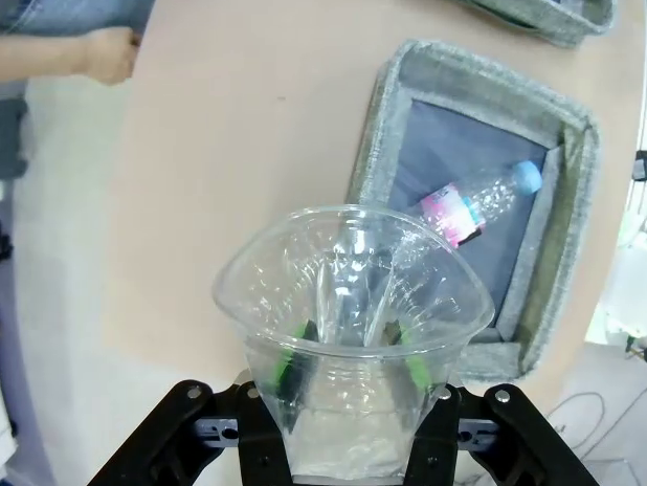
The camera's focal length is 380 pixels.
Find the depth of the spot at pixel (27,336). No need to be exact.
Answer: roughly 141 centimetres
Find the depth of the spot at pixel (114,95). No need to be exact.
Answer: roughly 117 centimetres
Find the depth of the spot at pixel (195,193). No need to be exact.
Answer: roughly 37 centimetres
